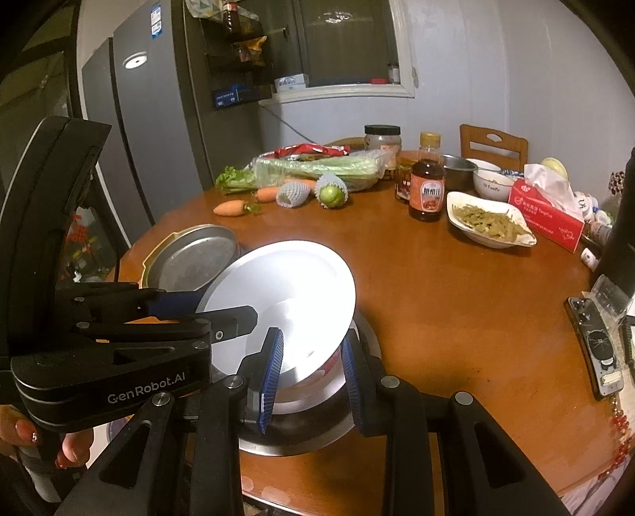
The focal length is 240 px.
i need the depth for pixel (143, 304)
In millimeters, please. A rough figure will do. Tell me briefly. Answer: Estimated at 133 mm.
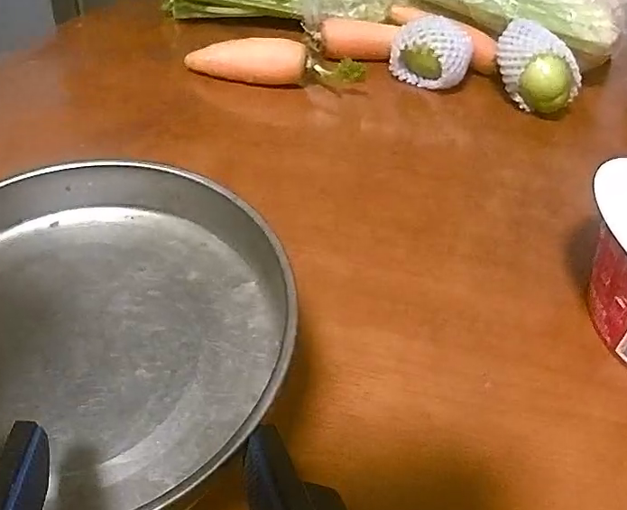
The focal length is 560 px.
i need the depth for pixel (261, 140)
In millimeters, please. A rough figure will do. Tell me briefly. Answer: Estimated at 316 mm.
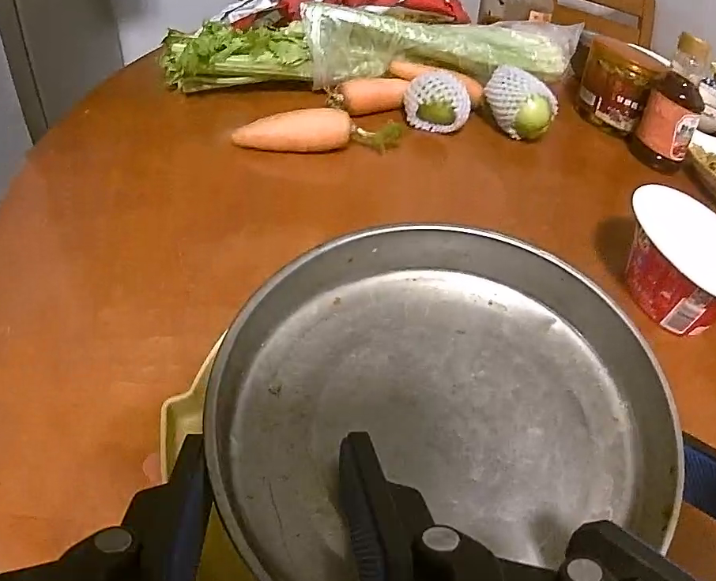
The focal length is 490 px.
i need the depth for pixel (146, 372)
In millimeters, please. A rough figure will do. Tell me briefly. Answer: Estimated at 211 mm.
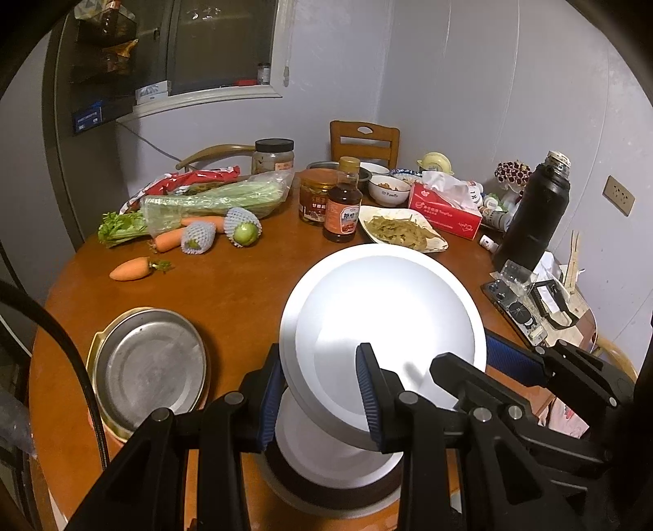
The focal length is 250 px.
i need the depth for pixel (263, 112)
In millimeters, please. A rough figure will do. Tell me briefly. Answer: Estimated at 1095 mm.
